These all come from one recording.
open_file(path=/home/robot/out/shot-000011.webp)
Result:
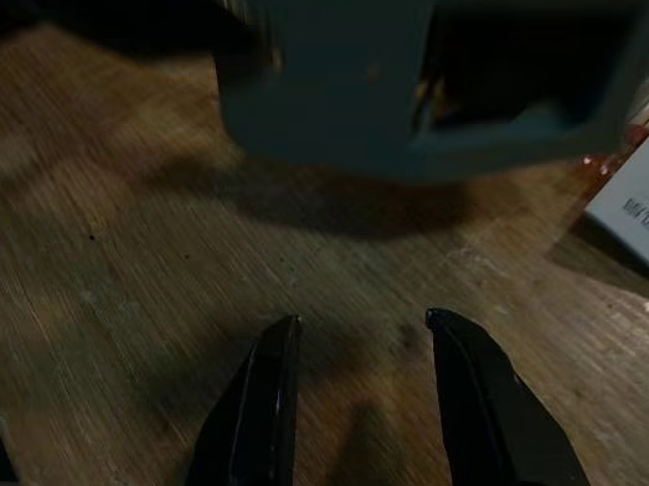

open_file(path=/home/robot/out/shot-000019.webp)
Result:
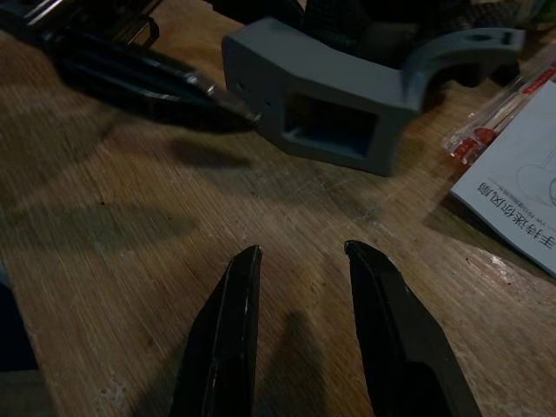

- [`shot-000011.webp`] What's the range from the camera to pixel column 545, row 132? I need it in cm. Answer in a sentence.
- It's about 9.0 cm away.
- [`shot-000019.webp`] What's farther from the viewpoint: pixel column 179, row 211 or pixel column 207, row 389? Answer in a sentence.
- It would be pixel column 179, row 211.
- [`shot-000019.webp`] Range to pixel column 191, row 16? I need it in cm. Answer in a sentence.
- Its depth is about 28.6 cm.
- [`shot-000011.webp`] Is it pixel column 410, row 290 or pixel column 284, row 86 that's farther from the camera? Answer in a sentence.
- That would be pixel column 410, row 290.
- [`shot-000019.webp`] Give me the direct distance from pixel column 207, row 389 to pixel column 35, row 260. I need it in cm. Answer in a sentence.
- That's roughly 12.7 cm.
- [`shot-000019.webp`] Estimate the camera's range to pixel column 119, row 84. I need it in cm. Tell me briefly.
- Around 12.1 cm.
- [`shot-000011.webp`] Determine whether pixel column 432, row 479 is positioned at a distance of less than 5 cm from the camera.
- No.
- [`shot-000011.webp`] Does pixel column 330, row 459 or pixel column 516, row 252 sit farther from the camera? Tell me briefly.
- Farther: pixel column 516, row 252
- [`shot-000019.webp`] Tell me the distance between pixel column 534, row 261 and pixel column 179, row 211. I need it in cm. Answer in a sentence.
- That's roughly 15.1 cm.
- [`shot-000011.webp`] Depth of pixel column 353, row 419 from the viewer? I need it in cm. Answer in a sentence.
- The depth is 13.0 cm.
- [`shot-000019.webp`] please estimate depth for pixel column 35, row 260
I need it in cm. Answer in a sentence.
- I'd estimate 15.2 cm.
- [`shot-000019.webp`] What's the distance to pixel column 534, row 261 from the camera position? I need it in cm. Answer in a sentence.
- It's roughly 13.9 cm from the lens.
